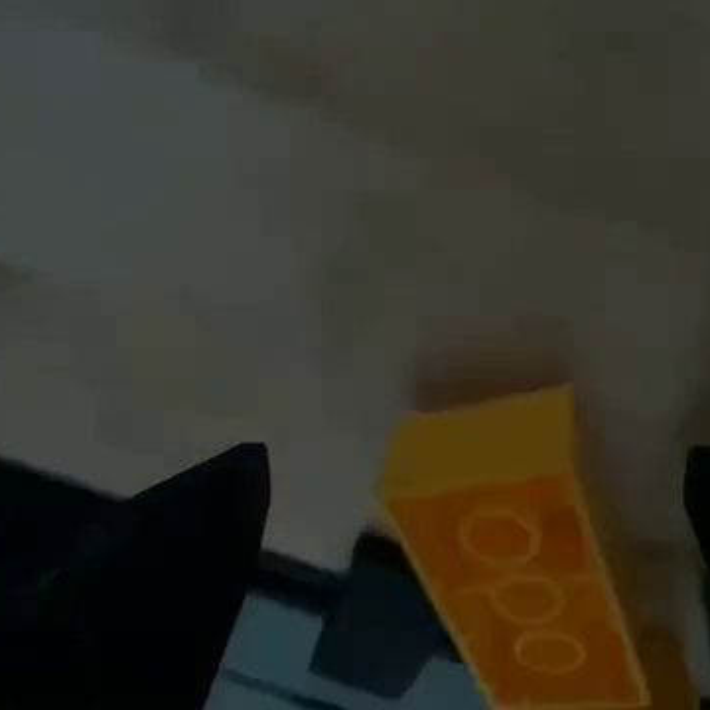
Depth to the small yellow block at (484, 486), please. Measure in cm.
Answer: Roughly 9.3 cm from the viewpoint.
